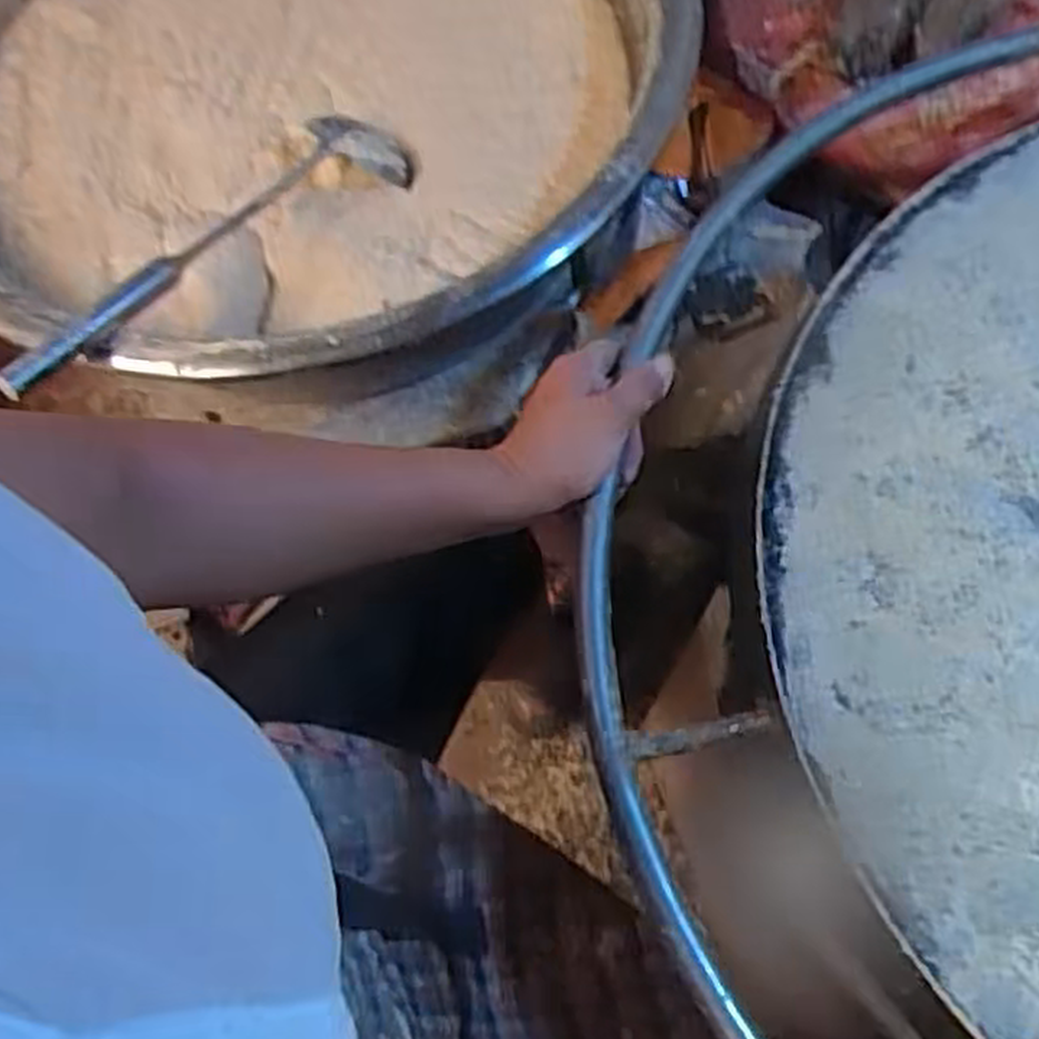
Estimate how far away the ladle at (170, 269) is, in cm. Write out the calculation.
Edges: (0, 380), (411, 152)
Actual size ≈ 32.0 cm
Apparent size = √((411 − 0)² + (380 − 152)²) = 470 px
Focal length ≈ 1000 px
Depth = focal length × actual size ÷ apparent size = 1000 × 32.0 ÷ 470 = 68.1 cm
